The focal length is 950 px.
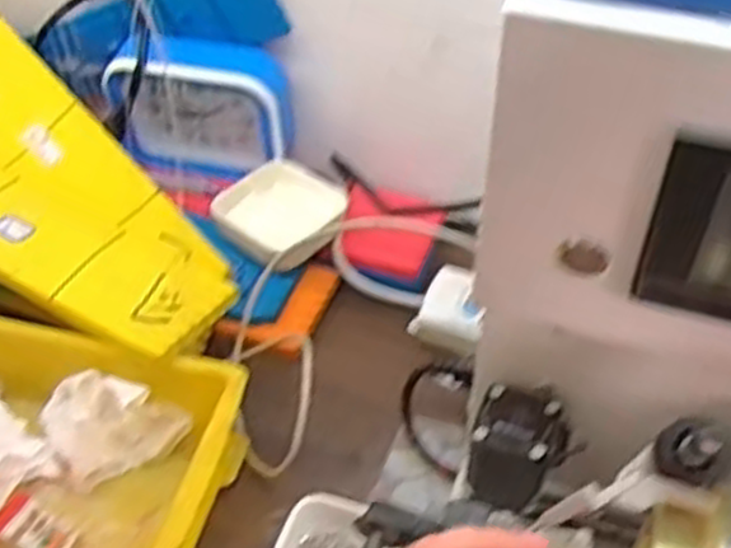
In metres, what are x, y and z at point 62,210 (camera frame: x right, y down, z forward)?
(-0.213, -0.044, 0.664)

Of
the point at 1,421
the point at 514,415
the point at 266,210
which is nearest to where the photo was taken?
the point at 514,415

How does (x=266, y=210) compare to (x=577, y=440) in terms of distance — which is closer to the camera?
(x=577, y=440)

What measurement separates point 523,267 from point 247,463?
25.8 centimetres

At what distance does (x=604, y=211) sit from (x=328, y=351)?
0.33 meters

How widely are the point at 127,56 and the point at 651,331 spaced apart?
1.550 ft

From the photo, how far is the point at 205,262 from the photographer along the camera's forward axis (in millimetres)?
664

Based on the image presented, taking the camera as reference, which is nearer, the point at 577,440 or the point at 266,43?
the point at 577,440

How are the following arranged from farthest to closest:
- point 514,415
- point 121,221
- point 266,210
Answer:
point 266,210
point 121,221
point 514,415

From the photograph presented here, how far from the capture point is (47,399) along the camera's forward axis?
0.61 metres

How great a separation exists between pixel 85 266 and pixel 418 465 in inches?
10.07

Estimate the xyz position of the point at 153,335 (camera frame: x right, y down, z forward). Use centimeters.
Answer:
(-13.1, 3.8, 57.7)

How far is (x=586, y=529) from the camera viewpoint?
0.51m

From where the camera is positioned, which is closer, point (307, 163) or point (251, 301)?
point (251, 301)

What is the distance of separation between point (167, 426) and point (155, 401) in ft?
0.07

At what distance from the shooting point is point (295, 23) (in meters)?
0.71

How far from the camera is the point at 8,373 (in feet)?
2.03

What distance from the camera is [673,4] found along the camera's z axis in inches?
13.06

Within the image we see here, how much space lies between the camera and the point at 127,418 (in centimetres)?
58.1

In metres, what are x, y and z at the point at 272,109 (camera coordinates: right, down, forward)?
(-0.069, -0.120, 0.710)

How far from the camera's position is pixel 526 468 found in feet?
1.60

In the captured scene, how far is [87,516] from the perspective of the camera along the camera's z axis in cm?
56.7

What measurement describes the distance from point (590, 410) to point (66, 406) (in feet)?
1.06
